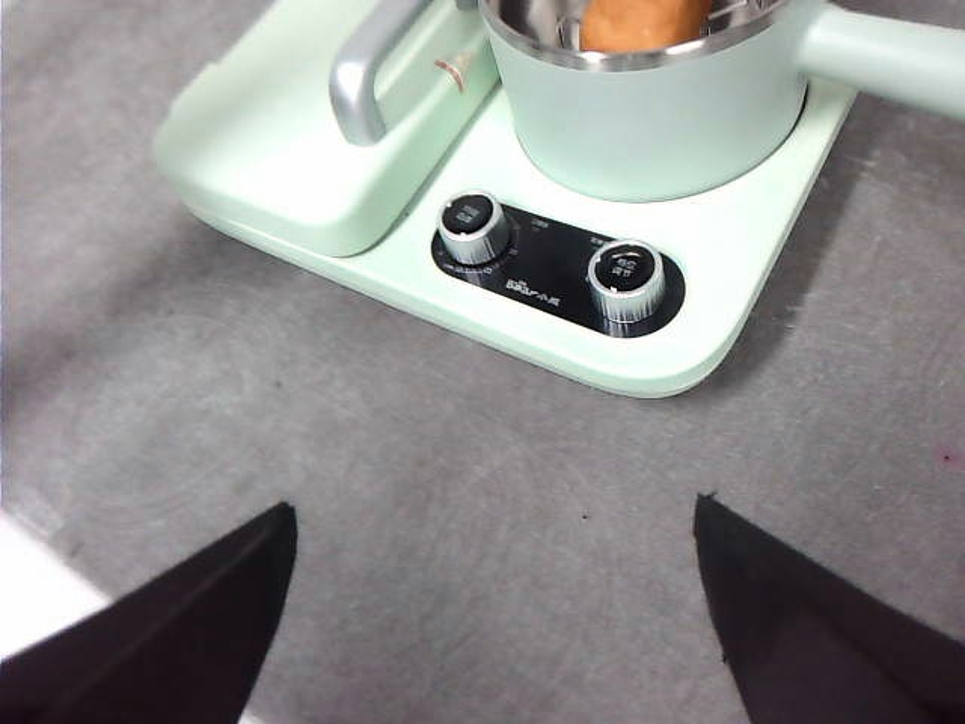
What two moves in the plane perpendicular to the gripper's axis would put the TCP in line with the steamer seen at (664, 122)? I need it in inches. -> You'd move 2.9 inches right and 2.4 inches up.
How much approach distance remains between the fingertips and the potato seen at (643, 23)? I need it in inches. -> The potato seen at (643, 23): 8.7 inches.
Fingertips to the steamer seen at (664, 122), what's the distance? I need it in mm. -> Roughly 230 millimetres.
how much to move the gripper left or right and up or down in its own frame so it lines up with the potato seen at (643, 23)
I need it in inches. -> Shift 2.5 inches right and 4.0 inches up.
